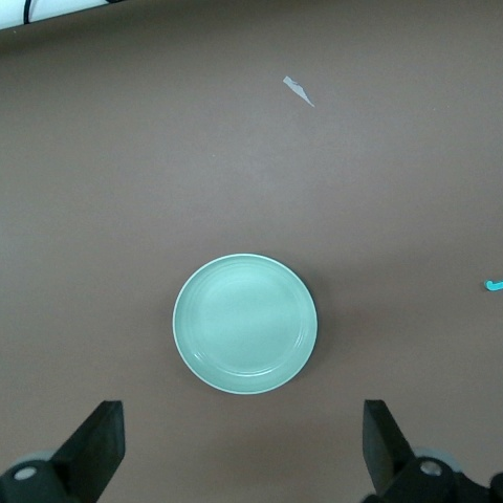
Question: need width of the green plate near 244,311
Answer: ~19.8 cm

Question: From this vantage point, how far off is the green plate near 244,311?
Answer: ~57.4 cm

